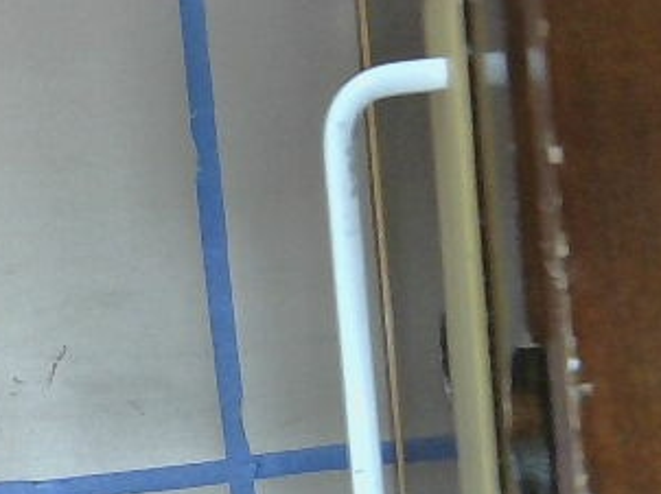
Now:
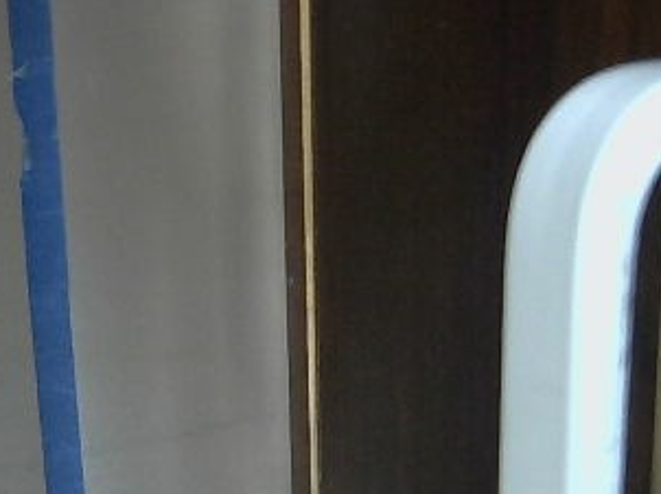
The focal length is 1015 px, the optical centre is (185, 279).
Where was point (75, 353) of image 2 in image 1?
[232, 285]
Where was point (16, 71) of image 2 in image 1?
[191, 114]
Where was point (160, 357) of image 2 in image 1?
[288, 290]
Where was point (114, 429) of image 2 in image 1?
[259, 335]
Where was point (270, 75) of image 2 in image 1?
hidden
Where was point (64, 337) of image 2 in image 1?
[225, 275]
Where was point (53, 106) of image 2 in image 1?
[215, 134]
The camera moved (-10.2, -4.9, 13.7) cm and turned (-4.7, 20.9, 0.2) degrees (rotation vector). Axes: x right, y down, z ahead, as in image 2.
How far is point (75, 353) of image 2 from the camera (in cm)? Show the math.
Match in image 1: (232, 285)
Lens distortion: small
Corrected for the turn = (232, 285) rotated by (4.7, -20.9, -0.2) degrees = (-150, 199)
Disparity in x = -150 - 75 = -225 px
Pixels from centre = -150 - 185 = -335 px
Depth = (focal length * move right - pixels from centre * move ahead) / disparity = (1015 * (-10.2) - (-335) * 13.7) / (-225) = (-10353 - (-4589.5)) / (-225) = -5763.5 / (-225) = 25.6 cm
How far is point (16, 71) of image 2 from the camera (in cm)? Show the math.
Match in image 1: (191, 114)
Lens distortion: small
Corrected for the turn = (191, 114) rotated by (4.7, -20.9, -0.2) degrees = (-200, 12)
Disparity in x = -200 - 16 = -216 px
Pixels from centre = -200 - 185 = -385 px
Depth = (focal length * move right - pixels from centre * move ahead) / disparity = (1015 * (-10.2) - (-385) * 13.7) / (-216) = (-10353 - (-5274.5)) / (-216) = -5078.5 / (-216) = 23.5 cm
